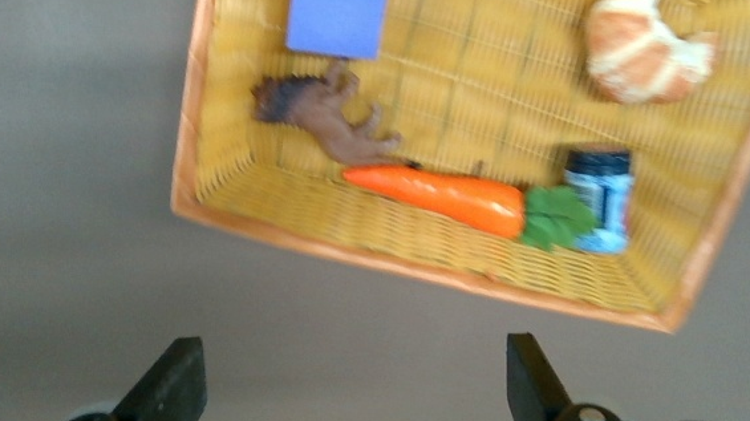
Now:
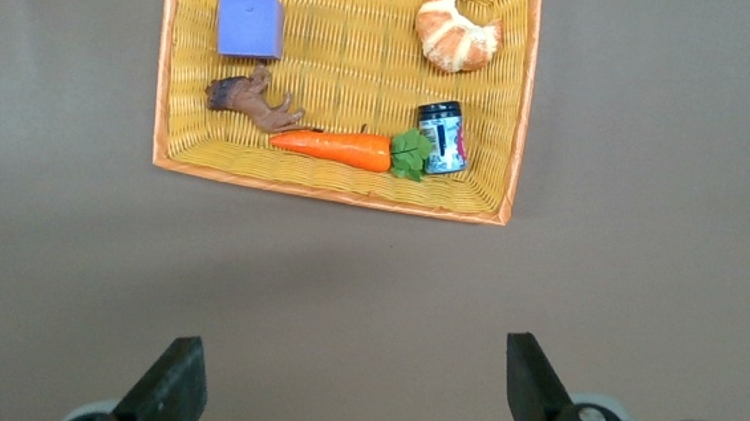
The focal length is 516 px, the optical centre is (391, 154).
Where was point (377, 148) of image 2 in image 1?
[505, 206]
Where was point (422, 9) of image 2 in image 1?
[606, 6]
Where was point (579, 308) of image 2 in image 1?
[720, 420]
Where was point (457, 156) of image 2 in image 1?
[623, 231]
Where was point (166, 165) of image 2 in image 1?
[192, 214]
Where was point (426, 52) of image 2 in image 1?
[599, 72]
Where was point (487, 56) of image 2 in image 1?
[691, 89]
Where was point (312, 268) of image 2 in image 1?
[381, 346]
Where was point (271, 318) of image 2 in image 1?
[318, 402]
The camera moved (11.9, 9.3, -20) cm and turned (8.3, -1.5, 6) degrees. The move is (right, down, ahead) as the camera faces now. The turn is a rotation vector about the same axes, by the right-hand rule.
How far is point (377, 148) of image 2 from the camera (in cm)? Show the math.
Same point in image 1: (505, 206)
Lens distortion: small
Without the rotation = (505, 206) rotated by (-8.3, 1.5, -6) degrees = (531, 270)
Parallax in x = 531 − 377 = 154 px
Pixels from centre = 531 − 391 = 140 px
Depth = (focal length × move right − pixels from centre × move ahead) / parallax = (516 × 11.9 − 140 × (-20)) / 154 = (6140.4 − (-2800)) / 154 = 8940.4 / 154 = 58.1 cm
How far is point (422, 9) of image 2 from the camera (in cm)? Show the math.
Same point in image 1: (606, 6)
Lens distortion: small
Without the rotation = (606, 6) rotated by (-8.3, 1.5, -6) degrees = (602, 61)
Parallax in x = 602 − 422 = 180 px
Pixels from centre = 602 − 391 = 211 px
Depth = (focal length × move right − pixels from centre × move ahead) / parallax = (516 × 11.9 − 211 × (-20)) / 180 = (6140.4 − (-4220)) / 180 = 10360.4 / 180 = 57.6 cm
